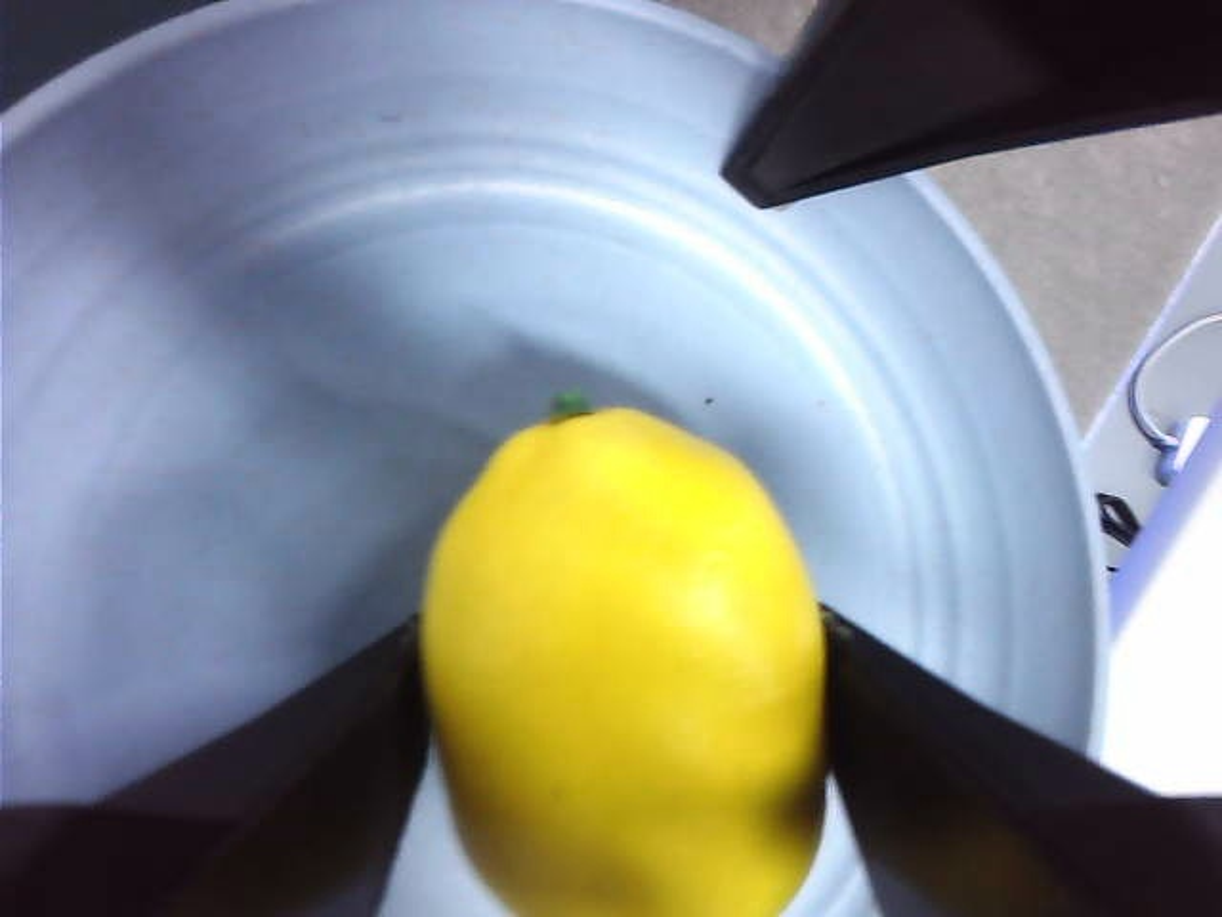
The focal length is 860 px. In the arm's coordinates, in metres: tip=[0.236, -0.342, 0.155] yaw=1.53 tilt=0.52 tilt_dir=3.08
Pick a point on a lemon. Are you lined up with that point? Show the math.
Lemon: pixel (621, 660)
Going straight down, the gripper lands at: (625, 635)
Gap right in the image ≈ -0.001 m
Gap up in the image ≈ -0.001 m
Image right, in the arm's axes = (cos(yaw), sin(yaw)) = (cos(1.53), sin(1.53)) = (0.041, 0.999)
Image up, in the arm's axes = (-sin(yaw), cos(yaw)) = (-0.999, 0.041)
Move = gap right * image right + gap up * image up = -0.001 * (0.041, 0.999) + (-0.001) * (-0.999, 0.041) = (0.001, -0.001) m
New position = tip + move = (0.236, -0.342) + (0.001, -0.001) = (0.237, -0.343) m
Distance to move = sqrt(0.001^2 + (-0.001)^2) = 0.001 m
Lined up (within 0.02 m)? 0.001 < 0.02, so yes
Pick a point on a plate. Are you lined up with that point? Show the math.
Plate: pixel (270, 383)
Going straight down, the gripper lands at: (625, 635)
Gap right in the image ≈ -0.066 m
Gap up in the image ≈ 0.046 m
Image right, in the arm's axes = (cos(yaw), sin(yaw)) = (cos(1.53), sin(1.53)) = (0.041, 0.999)
Image up, in the arm's axes = (-sin(yaw), cos(yaw)) = (-0.999, 0.041)
Move = gap right * image right + gap up * image up = -0.066 * (0.041, 0.999) + 0.046 * (-0.999, 0.041) = (-0.049, -0.064) m
New position = tip + move = (0.236, -0.342) + (-0.049, -0.064) = (0.187, -0.406) m
Distance to move = sqrt((-0.049)^2 + (-0.064)^2) = 0.081 m
Lined up (within 0.02 m)? 0.081 >= 0.02, so no
